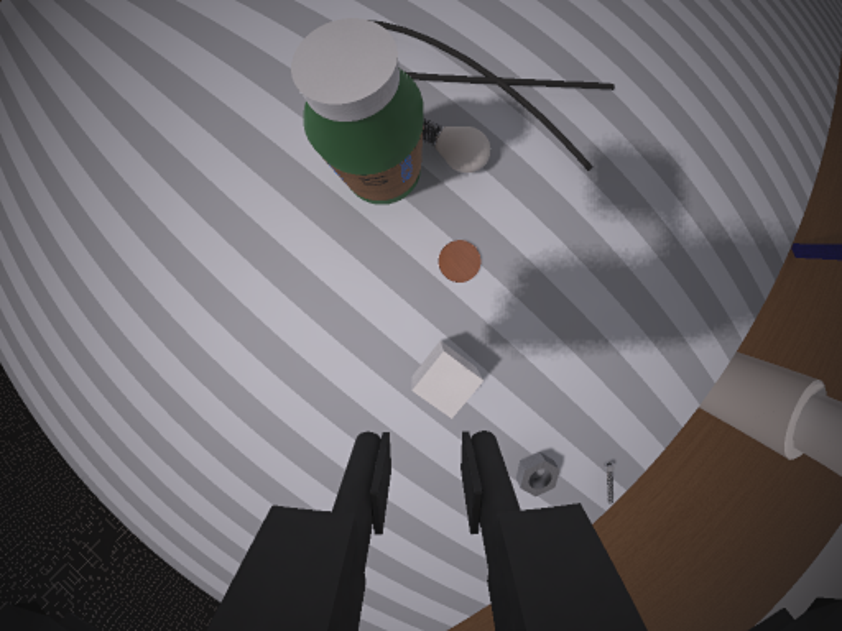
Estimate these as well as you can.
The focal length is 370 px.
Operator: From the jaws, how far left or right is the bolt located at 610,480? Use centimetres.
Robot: 14.0 centimetres right
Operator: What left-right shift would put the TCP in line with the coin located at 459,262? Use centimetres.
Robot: 2.0 centimetres right
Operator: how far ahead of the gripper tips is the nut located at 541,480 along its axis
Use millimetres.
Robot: Roughly 97 millimetres
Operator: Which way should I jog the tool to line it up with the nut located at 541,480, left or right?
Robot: Right
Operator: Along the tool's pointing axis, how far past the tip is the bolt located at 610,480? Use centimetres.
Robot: Roughly 9.7 centimetres
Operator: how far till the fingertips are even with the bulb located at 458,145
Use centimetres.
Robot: Roughly 8.8 centimetres
